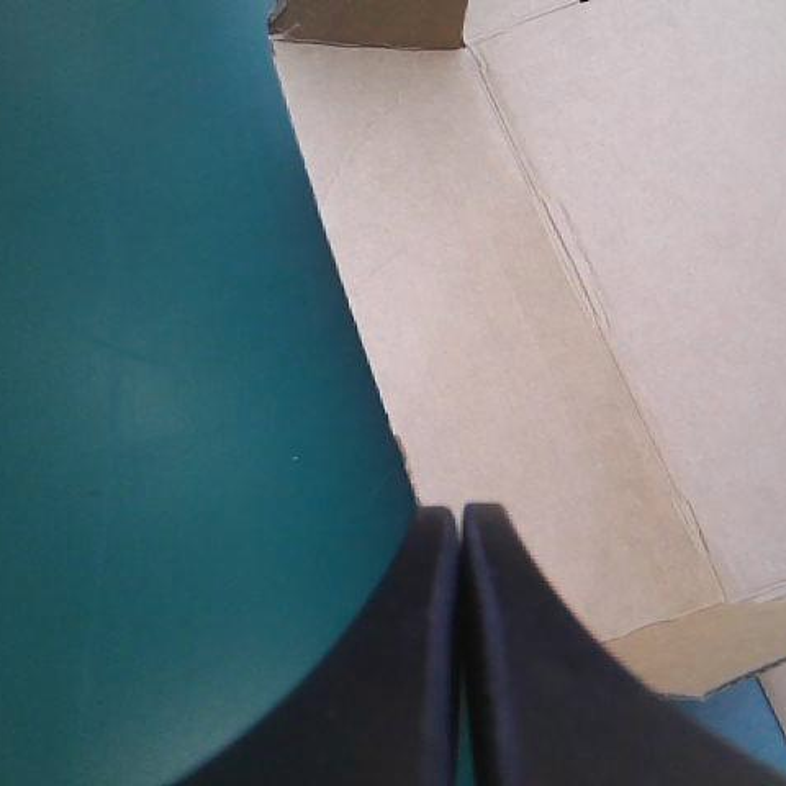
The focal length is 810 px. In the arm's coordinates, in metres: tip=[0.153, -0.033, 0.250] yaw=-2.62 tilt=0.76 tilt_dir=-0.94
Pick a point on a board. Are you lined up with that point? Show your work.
Board: pixel (722, 295)
Going straight down, the gripper lands at: (521, 633)
Error right in the image ~ 0.090 m
Error up in the image ~ 0.126 m
Image right, in the arm's axes = (cos(yaw), sin(yaw)) = (cos(-2.62), sin(-2.62)) = (-0.867, -0.498)
Image up, in the arm's axes = (-sin(yaw), cos(yaw)) = (0.498, -0.867)
Move = error right * image right + error up * image up = 0.090 * (-0.867, -0.498) + 0.126 * (0.498, -0.867) = (-0.015, -0.154) m
Target = tip + move = (0.153, -0.033) + (-0.015, -0.154) = (0.138, -0.187) m
Length of the move = sqrt((-0.015)**2 + (-0.154)**2) = 0.155 m
Lined up (within 0.02 m)? 0.155 >= 0.02, so no
